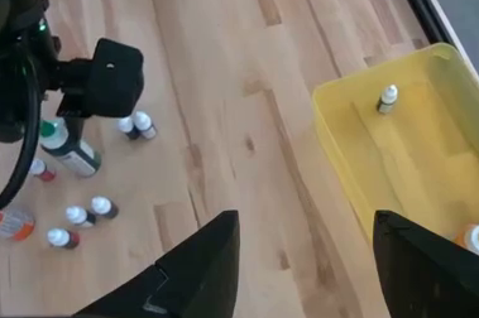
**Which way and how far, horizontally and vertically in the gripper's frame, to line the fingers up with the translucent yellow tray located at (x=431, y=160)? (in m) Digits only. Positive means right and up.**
(0.178, -0.119)

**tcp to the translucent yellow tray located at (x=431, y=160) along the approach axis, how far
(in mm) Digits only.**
375

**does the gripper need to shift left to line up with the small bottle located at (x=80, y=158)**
yes

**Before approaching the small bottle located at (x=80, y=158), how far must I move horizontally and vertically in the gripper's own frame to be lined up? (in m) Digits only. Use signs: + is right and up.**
(-0.225, -0.098)

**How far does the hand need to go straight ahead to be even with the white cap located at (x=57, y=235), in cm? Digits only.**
27.5

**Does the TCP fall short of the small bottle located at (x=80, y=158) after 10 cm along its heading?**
yes

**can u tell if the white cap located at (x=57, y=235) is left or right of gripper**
left

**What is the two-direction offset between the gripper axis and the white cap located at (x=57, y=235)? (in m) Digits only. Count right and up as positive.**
(-0.237, -0.165)

